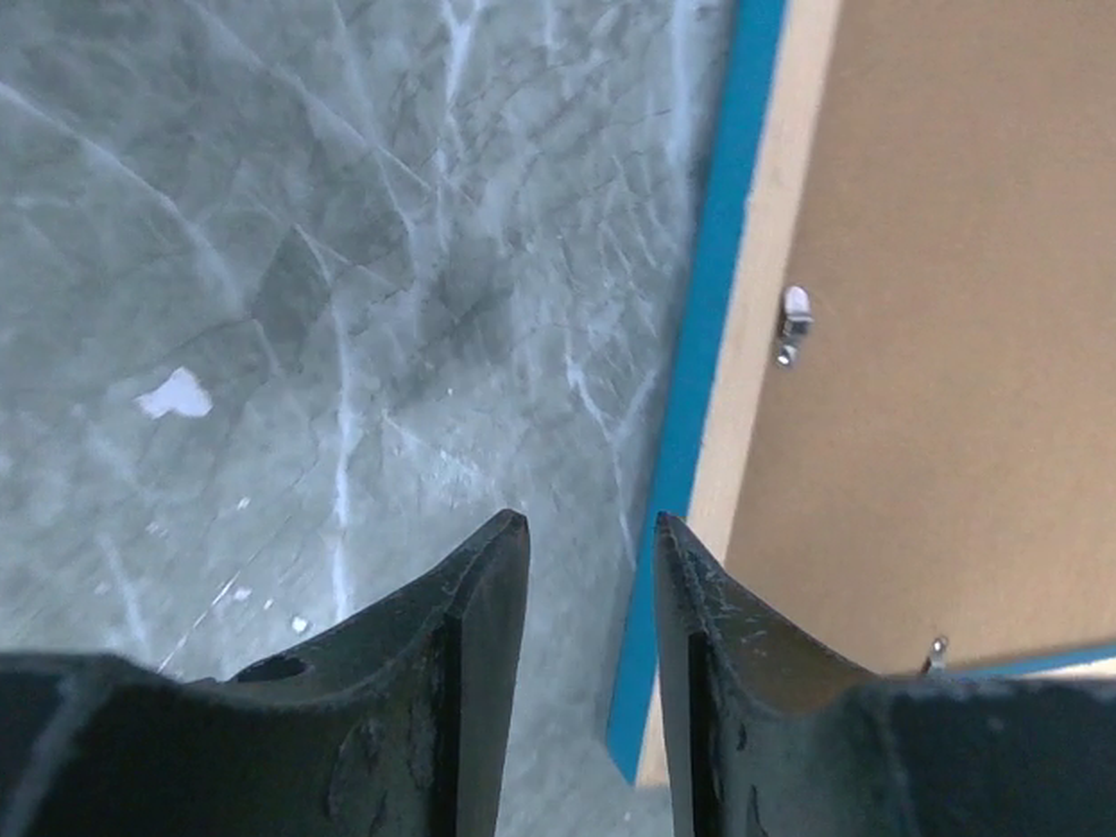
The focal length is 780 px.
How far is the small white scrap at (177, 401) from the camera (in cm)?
16.4
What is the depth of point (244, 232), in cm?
15.6
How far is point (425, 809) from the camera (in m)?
0.07
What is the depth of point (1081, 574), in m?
0.32
